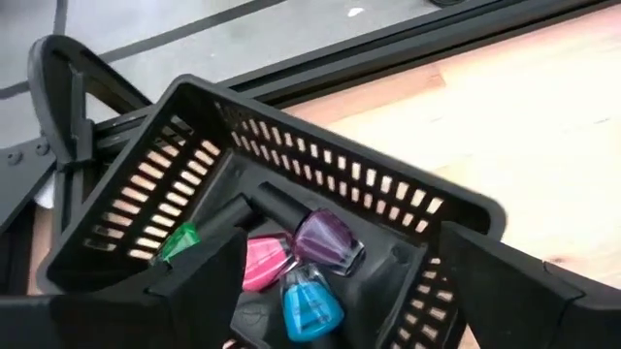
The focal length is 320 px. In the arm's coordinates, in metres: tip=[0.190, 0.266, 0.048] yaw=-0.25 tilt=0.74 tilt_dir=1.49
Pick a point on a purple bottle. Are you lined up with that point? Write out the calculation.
Purple bottle: pixel (326, 245)
Where the gripper would land if lowered straight down: (348, 248)
Error right in the picture: about -0.010 m
Error up in the picture: about 0.002 m
Picture right, in the arm's axes = (cos(yaw), sin(yaw)) = (cos(-0.25), sin(-0.25)) = (0.969, -0.247)
Picture up, in the arm's axes = (-sin(yaw), cos(yaw)) = (0.247, 0.969)
Move = error right * picture right + error up * picture up = -0.010 * (0.969, -0.247) + 0.002 * (0.247, 0.969) = (-0.009, 0.004) m
Goal = tip + move = (0.190, 0.266) + (-0.009, 0.004) = (0.181, 0.270) m
Length of the move = sqrt((-0.009)^2 + 0.004^2) = 0.010 m
Lined up (within 0.02 m)? 0.010 < 0.02, so yes
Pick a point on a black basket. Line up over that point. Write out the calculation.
Black basket: pixel (212, 134)
Where the gripper would land if lowered straight down: (348, 248)
Error right in the picture: about -0.073 m
Error up in the picture: about 0.065 m
Picture right, in the arm's axes = (cos(yaw), sin(yaw)) = (cos(-0.25), sin(-0.25)) = (0.969, -0.247)
Picture up, in the arm's axes = (-sin(yaw), cos(yaw)) = (0.247, 0.969)
Move = error right * picture right + error up * picture up = -0.073 * (0.969, -0.247) + 0.065 * (0.247, 0.969) = (-0.055, 0.081) m
Goal = tip + move = (0.190, 0.266) + (-0.055, 0.081) = (0.135, 0.347) m
Length of the move = sqrt((-0.055)^2 + 0.081^2) = 0.098 m
Already lined up (within 0.02 m)? 0.098 >= 0.02, so no
